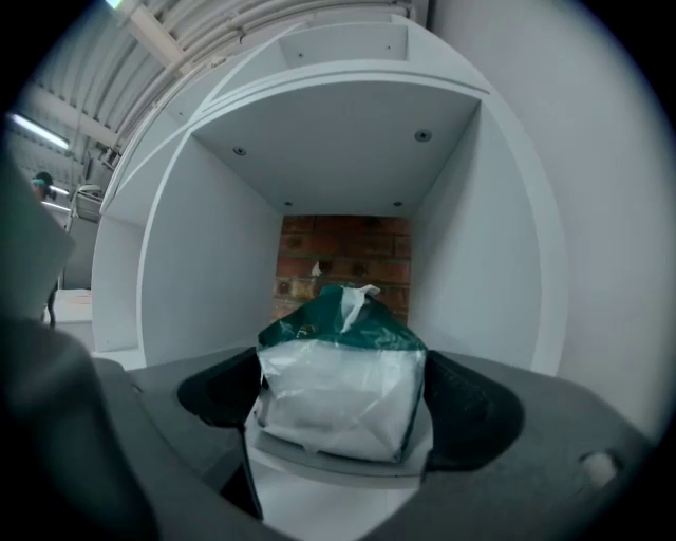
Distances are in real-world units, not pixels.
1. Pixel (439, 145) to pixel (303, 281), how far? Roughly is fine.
They're about 37 cm apart.
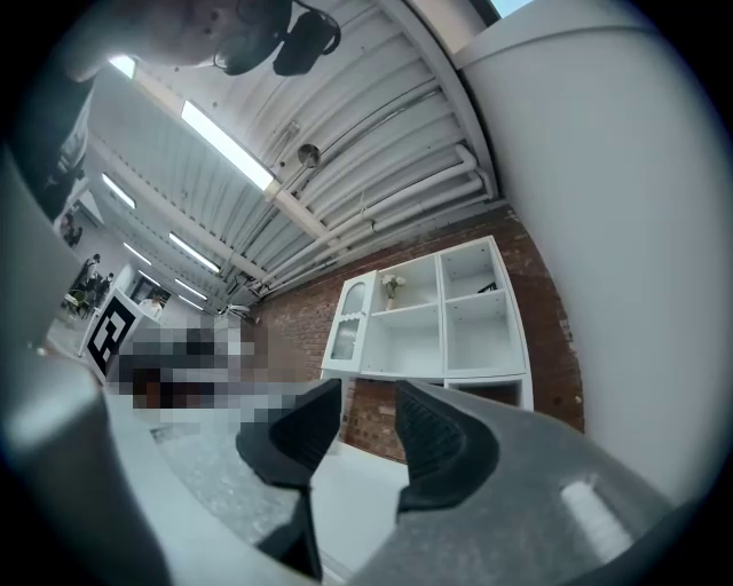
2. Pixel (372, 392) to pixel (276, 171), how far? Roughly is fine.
They're about 242 cm apart.
